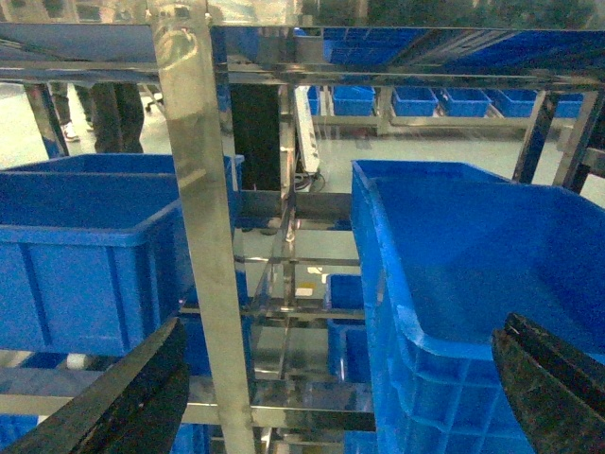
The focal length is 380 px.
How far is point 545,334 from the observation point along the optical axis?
88 mm

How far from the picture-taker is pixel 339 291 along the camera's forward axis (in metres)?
1.16

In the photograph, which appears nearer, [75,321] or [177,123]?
[177,123]

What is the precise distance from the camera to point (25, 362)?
484mm

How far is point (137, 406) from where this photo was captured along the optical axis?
0.07 meters

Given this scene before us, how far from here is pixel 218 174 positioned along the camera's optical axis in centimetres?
27.8

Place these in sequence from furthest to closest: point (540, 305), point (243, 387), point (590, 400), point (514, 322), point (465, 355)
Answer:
1. point (540, 305)
2. point (243, 387)
3. point (465, 355)
4. point (514, 322)
5. point (590, 400)

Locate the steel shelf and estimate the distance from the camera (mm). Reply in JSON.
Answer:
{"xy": [203, 237], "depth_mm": 304}

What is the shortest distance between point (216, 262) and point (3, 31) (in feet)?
0.80

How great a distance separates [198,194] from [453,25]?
0.20 meters

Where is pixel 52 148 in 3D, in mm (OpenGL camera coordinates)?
(-715, 234, -1034)

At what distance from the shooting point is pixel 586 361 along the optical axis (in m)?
0.08

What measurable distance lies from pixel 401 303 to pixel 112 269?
322mm

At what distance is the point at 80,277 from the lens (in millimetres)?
432

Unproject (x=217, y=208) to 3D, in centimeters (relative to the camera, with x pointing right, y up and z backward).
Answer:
(-7.3, 1.9, -29.2)

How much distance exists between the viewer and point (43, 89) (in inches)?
37.84

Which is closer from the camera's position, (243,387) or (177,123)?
(177,123)

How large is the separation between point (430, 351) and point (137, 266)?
1.102 ft
